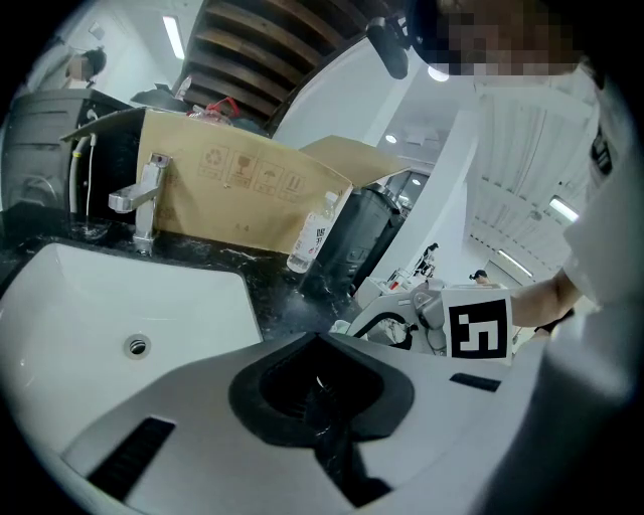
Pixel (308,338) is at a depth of 10 cm.
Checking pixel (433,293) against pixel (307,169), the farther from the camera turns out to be pixel (307,169).
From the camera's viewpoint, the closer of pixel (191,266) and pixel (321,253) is pixel (191,266).
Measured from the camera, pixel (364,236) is 108 cm away.
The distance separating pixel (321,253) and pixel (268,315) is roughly 86 cm.
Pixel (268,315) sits 23 cm from the camera.
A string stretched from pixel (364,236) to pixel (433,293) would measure 98 cm.
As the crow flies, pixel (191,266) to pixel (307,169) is 32 cm.
